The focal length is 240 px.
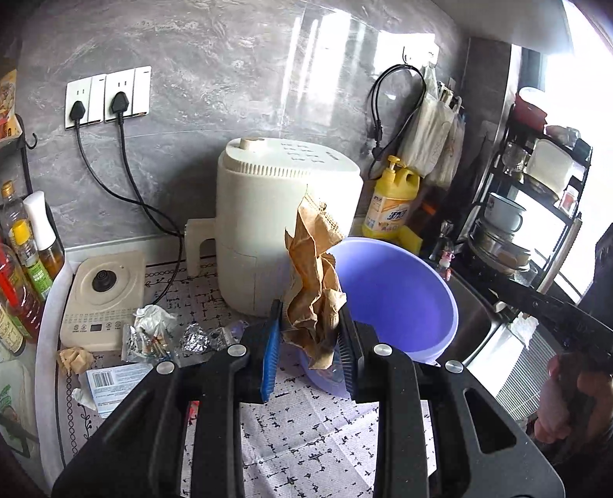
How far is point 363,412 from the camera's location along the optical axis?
0.907 ft

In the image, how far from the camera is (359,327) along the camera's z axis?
3.79 inches

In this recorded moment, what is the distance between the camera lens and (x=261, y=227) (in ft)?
0.94

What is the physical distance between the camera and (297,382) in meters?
0.31

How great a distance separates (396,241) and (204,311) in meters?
0.55

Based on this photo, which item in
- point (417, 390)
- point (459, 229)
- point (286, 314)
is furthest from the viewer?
point (459, 229)

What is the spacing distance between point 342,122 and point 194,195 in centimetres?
35.6

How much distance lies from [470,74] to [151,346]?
1075 mm

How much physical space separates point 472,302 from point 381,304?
0.39 meters

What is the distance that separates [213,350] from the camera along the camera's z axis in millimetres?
319

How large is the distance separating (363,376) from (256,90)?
0.46 m

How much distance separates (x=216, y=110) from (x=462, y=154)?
698 millimetres

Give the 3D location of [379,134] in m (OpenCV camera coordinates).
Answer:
(0.180, -0.282, 0.522)

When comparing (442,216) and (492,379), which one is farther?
(442,216)

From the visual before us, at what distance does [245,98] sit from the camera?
0.37m

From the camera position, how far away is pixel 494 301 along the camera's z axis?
506 millimetres

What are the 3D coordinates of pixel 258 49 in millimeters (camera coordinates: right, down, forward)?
(-86, -357, 314)

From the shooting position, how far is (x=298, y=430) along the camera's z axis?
244mm

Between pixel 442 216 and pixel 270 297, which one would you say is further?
pixel 442 216

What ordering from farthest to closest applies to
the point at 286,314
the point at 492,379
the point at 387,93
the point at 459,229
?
the point at 459,229 > the point at 387,93 > the point at 492,379 > the point at 286,314

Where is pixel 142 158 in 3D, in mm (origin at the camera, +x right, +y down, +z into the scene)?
(-299, -164, 337)

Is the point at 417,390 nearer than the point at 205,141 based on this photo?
Yes

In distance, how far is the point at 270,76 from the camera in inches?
14.02
